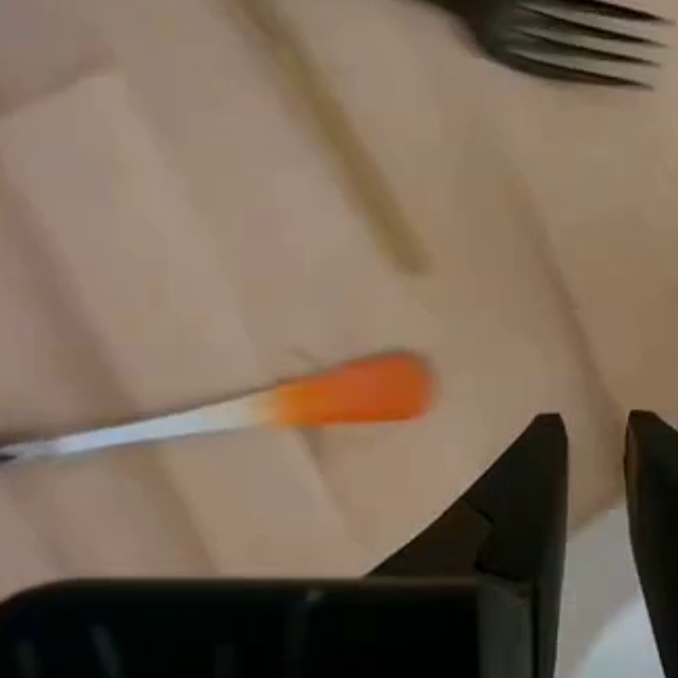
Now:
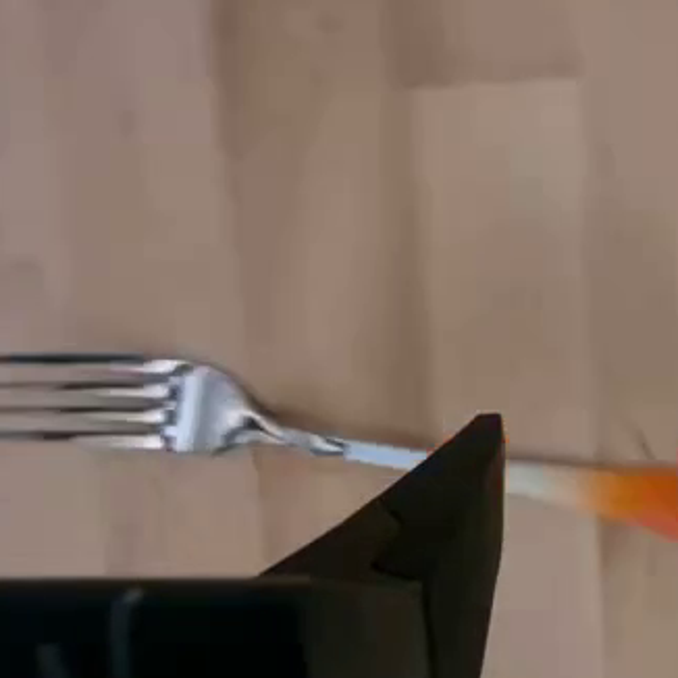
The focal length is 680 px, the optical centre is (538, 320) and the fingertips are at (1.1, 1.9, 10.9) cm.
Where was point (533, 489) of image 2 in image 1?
[228, 422]
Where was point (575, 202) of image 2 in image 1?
[161, 175]
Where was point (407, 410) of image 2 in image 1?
[106, 397]
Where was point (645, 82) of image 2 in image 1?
[171, 49]
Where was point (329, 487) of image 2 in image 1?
[80, 480]
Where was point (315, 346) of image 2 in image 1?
[7, 371]
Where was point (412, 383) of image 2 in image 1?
[98, 374]
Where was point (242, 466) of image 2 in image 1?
out of view
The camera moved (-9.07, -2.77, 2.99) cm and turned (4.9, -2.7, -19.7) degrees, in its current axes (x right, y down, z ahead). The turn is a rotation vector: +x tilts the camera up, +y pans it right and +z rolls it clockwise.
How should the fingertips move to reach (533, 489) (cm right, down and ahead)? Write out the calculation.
Same point in image 1: (228, 422)
Lens distortion: small
With the camera's turn undone = (228, 422) rotated by (-4.9, 2.7, 19.7) degrees = (237, 374)
Parallax in x = 237 − 533 = -296 px
Pixels from centre = 237 − 538 = -301 px
Depth = (focal length × move right − pixels from centre × move ahead) ÷ parallax = (680 × (-9.07) − (-301) × 2.99) ÷ (-296) = (-6167.6 − (-899.99)) ÷ (-296) = -5267.61 ÷ (-296) = 17.8 cm
Right of the camera = (x − centre x) × depth ÷ focal length = (533 − 538) × 17.8 ÷ 680 = -0.1 cm
Down from the camera = (y − centre y) × depth ÷ focal length = (489 − 320) × 17.8 ÷ 680 = 4.4 cm
Offset = (right, down, depth) − fingertips = (-0.1, 4.4, 17.8) − (1.1, 1.9, 10.9) = (-1.2, 2.5, 6.9) cm
Between the fingers? no
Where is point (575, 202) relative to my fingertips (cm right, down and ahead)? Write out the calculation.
Same point in image 1: (161, 175)
Lens distortion: small
With the camera's turn undone = (161, 175) rotated by (-4.9, 2.7, 19.7) degrees = (266, 129)
Parallax in x = 266 − 575 = -309 px
Pixels from centre = 266 − 538 = -272 px
Depth = (focal length × move right − pixels from centre × move ahead) ÷ parallax = (680 × (-9.07) − (-272) × 2.99) ÷ (-309) = (-6167.6 − (-813.28)) ÷ (-309) = -5354.32 ÷ (-309) = 17.3 cm
Right of the camera = (x − centre x) × depth ÷ focal length = (575 − 538) × 17.3 ÷ 680 = 0.9 cm
Down from the camera = (y − centre y) × depth ÷ focal length = (202 − 320) × 17.3 ÷ 680 = -3.0 cm
Offset = (right, down, depth) − fingertips = (0.9, -3.0, 17.3) − (1.1, 1.9, 10.9) = (-0.2, -4.9, 6.4) cm
Between the fingers? no
